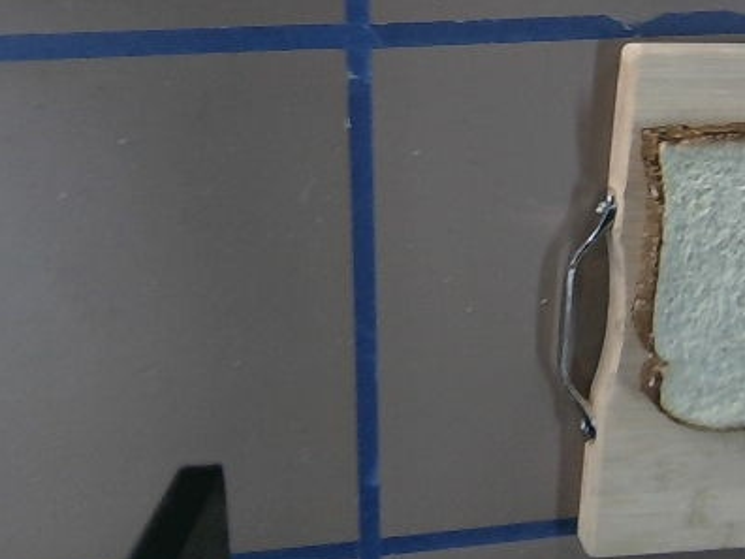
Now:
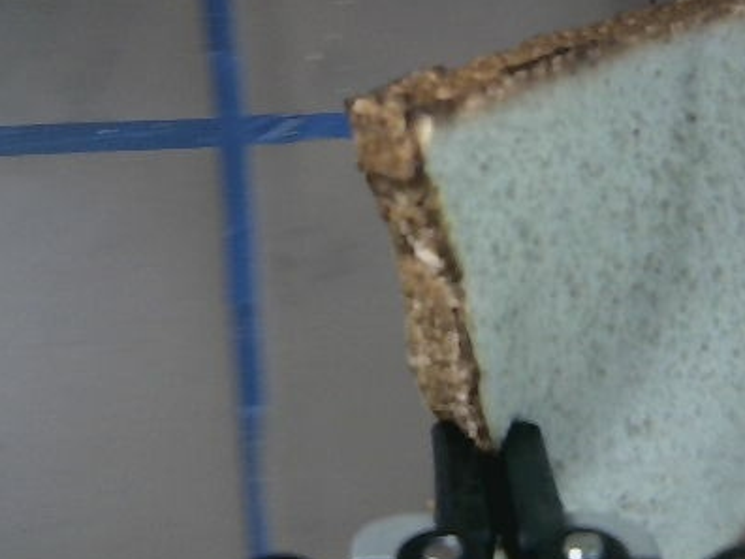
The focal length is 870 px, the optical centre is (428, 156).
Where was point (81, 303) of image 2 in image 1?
out of view
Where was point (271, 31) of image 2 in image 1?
out of view
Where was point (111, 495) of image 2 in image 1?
out of view
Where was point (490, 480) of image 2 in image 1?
on the gripper
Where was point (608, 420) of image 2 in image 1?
out of view
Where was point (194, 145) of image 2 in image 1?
out of view
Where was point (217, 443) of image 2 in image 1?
out of view
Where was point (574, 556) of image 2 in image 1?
on the gripper
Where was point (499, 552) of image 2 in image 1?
on the gripper
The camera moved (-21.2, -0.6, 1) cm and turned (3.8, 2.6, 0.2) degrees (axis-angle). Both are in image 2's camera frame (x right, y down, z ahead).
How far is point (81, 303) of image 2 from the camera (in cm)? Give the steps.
In image 1: out of view, so can't triangulate
Depth by eye ~ 30.1 cm
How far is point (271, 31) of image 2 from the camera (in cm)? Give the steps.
In image 1: out of view, so can't triangulate
Depth by eye ~ 29.4 cm
